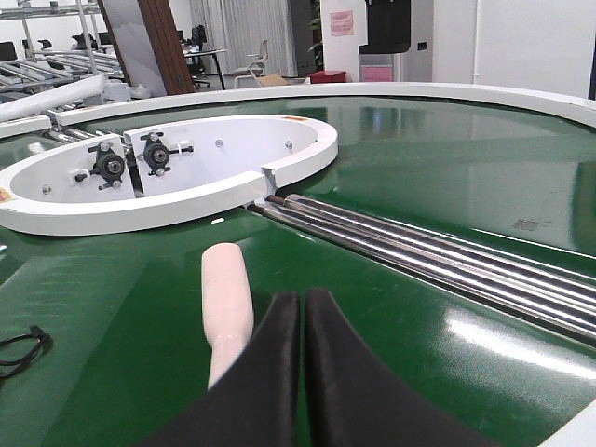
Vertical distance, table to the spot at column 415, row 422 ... 194 mm
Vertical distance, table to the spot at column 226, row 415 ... 195 mm
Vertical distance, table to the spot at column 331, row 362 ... 191 mm
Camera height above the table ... 251 mm
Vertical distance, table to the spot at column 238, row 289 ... 58 mm
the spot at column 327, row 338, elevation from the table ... 190 mm
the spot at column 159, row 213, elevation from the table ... 26 mm
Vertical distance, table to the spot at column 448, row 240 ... 0 mm
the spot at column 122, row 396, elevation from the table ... 0 mm
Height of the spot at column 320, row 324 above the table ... 189 mm
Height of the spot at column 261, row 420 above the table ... 196 mm
